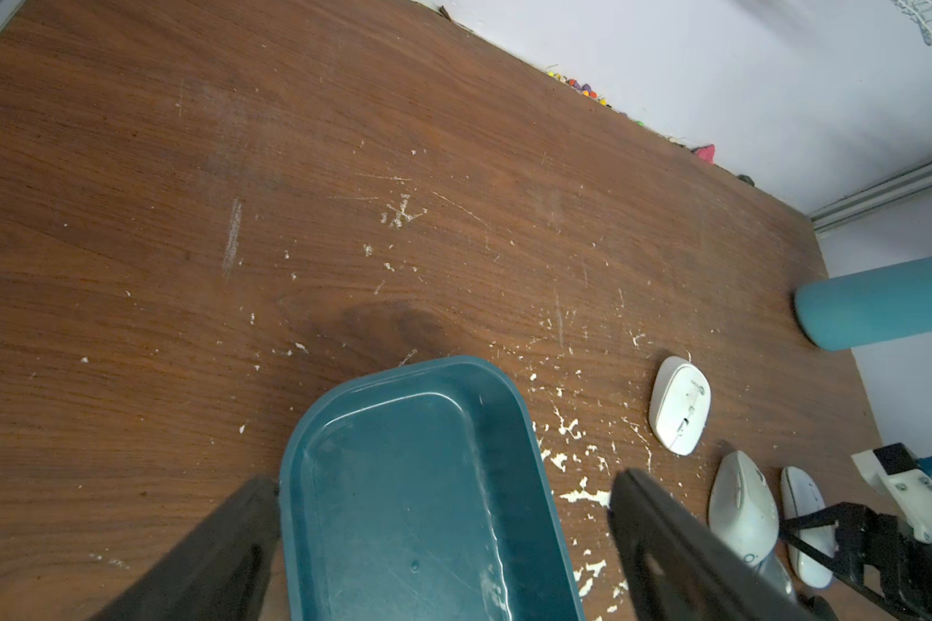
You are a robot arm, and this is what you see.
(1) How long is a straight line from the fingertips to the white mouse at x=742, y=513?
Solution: 43.6 cm
